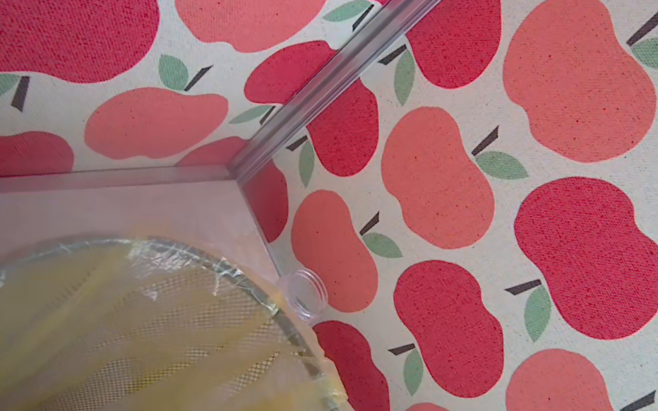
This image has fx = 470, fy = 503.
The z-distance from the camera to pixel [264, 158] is 79.1 cm.
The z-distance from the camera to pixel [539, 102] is 56.2 cm.
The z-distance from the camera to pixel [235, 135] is 74.0 cm.
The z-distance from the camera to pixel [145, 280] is 26.9 cm.
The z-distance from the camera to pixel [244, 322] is 29.8 cm.
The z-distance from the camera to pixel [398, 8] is 63.0 cm.
